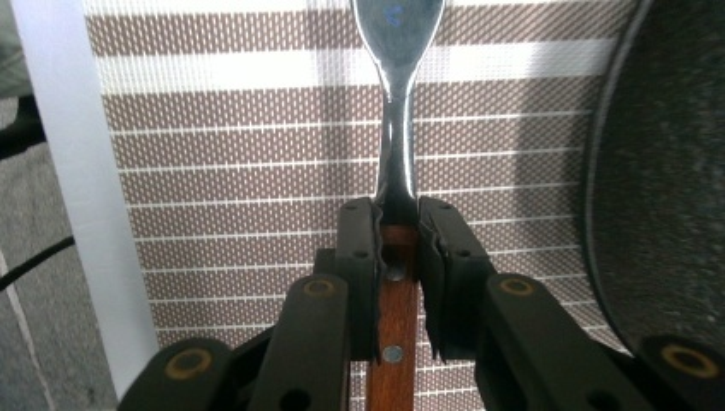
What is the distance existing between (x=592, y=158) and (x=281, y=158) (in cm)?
9.7

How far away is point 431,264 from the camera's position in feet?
0.277

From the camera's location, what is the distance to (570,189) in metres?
0.137

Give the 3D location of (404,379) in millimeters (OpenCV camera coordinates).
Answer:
(11, 45, 97)

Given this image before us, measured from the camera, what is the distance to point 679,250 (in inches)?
5.23

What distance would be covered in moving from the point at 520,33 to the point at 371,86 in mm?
51

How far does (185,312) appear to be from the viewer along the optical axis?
0.144 metres

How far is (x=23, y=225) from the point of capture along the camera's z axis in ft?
2.410

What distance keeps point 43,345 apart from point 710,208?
3.708 ft

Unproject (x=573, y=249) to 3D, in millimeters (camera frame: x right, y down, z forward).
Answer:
(84, 17, 146)

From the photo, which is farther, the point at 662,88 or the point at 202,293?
the point at 202,293

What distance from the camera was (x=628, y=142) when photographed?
115 millimetres

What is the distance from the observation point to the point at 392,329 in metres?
0.095

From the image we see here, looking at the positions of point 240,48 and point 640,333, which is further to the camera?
point 640,333

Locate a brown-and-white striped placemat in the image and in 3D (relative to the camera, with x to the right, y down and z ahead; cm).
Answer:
[238, 161], at (-4.2, -1.5, 12.6)

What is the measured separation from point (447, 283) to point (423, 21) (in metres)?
0.056

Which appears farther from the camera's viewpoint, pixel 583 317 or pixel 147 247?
pixel 583 317

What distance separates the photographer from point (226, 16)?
112 mm
